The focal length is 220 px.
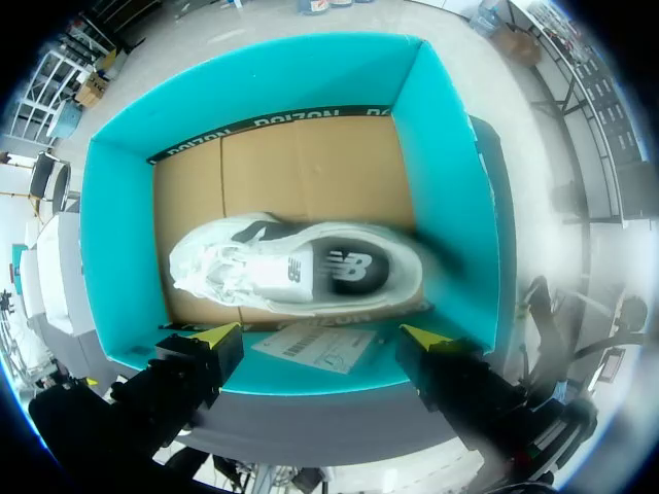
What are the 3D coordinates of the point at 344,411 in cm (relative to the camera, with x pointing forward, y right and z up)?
(28.9, 3.6, -27.3)

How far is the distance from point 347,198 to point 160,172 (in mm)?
310

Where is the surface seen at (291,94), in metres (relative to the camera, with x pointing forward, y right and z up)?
(0.203, -0.035, 0.178)

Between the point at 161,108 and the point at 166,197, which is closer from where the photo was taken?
the point at 161,108

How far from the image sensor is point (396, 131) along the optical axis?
26.2 centimetres

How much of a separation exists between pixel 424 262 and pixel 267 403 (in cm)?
33.5

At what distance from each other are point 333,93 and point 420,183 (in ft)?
0.495

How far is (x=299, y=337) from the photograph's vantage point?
8.57 inches

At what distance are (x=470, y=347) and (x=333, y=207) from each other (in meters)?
0.228

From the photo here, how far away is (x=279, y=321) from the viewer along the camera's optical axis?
0.271 metres

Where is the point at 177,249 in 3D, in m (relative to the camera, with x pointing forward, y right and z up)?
(0.231, -0.183, -0.002)

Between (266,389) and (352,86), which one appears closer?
(266,389)

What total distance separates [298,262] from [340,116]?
0.216m

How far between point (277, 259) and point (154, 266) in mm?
242

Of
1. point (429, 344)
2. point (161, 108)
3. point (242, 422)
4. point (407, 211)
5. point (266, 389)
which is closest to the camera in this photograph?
point (429, 344)

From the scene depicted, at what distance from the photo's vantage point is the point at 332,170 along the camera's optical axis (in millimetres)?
268

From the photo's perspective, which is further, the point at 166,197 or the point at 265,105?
the point at 166,197

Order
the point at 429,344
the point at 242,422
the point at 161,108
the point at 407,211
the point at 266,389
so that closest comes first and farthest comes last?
the point at 429,344
the point at 266,389
the point at 161,108
the point at 407,211
the point at 242,422

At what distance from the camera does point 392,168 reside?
0.266 meters

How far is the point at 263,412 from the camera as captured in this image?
0.294m

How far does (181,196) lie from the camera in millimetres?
274

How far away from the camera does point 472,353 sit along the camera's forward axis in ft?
0.204

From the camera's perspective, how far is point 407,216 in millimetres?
267
